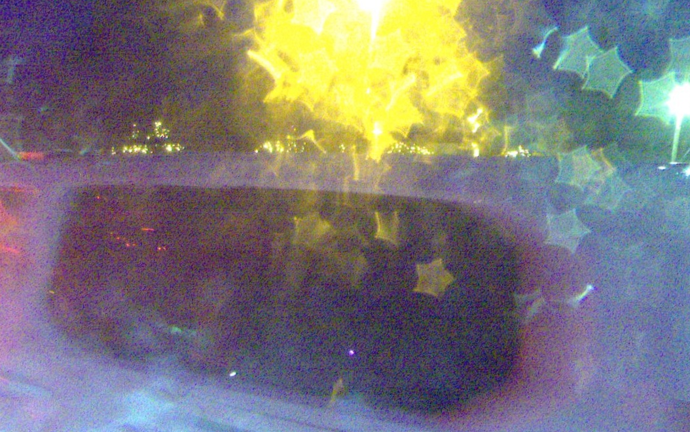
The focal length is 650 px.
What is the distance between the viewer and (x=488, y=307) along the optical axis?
1.31m

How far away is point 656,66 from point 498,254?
0.46 m

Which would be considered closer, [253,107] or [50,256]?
[253,107]

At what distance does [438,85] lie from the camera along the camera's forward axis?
1578mm

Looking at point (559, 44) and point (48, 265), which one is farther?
point (48, 265)

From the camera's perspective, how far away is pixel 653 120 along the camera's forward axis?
131 centimetres

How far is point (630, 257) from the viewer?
1.13 metres

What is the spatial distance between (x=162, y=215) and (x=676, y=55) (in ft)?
4.55

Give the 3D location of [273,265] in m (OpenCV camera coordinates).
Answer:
(-0.19, 0.13, 1.74)

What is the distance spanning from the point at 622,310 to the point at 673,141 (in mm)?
420

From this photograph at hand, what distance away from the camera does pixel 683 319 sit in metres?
1.07

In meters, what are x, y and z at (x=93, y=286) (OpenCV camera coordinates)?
(-0.79, 0.21, 2.01)

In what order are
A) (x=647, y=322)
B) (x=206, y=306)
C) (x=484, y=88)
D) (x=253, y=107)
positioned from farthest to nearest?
(x=206, y=306), (x=253, y=107), (x=484, y=88), (x=647, y=322)

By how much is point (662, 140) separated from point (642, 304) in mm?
356

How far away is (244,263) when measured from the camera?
1.70 metres

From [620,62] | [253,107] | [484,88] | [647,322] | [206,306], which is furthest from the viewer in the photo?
[206,306]

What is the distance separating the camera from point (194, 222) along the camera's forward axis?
183 centimetres

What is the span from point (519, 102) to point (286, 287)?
0.67 metres

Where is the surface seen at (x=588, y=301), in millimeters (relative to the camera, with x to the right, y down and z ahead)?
(466, 158, 1236)

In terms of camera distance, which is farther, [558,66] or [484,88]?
[484,88]

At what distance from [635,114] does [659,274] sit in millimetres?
311

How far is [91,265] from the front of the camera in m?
2.03

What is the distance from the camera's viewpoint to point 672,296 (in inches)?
48.4
